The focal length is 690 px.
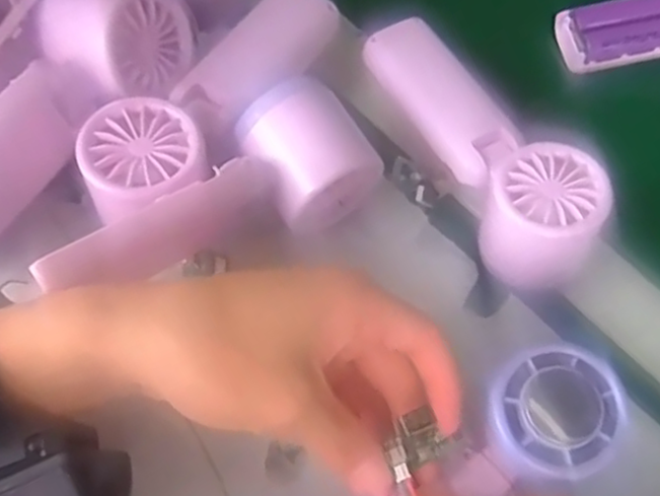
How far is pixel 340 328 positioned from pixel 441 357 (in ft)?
0.16

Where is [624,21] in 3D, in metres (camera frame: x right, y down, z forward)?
(0.174, -0.133, 0.413)

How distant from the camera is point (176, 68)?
0.36 meters

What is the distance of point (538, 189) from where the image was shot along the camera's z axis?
319mm

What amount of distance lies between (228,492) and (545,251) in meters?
0.18

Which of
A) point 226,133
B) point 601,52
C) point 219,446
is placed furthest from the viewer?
point 601,52

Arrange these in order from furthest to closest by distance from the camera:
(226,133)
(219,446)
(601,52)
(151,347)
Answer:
1. (601,52)
2. (226,133)
3. (219,446)
4. (151,347)

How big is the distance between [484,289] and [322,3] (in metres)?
0.18

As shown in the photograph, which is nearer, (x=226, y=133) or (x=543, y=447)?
(x=543, y=447)

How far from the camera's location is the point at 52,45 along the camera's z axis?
0.33 metres

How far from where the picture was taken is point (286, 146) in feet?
1.09

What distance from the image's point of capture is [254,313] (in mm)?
237

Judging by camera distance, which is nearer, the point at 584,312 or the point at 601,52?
the point at 584,312

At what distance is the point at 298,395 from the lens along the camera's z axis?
233 millimetres

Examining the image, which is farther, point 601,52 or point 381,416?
point 601,52

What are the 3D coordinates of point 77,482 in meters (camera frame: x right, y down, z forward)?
(-0.088, 0.082, 0.241)

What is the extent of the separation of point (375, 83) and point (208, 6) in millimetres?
125

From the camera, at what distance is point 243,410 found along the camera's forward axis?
232 mm

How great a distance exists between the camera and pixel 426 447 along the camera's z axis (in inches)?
10.42

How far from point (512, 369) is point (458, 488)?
0.172 ft

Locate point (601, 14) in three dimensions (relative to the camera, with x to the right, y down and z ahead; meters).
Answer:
(0.163, -0.138, 0.418)

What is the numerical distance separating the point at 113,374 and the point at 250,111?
0.469 ft

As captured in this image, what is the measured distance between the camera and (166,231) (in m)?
0.29
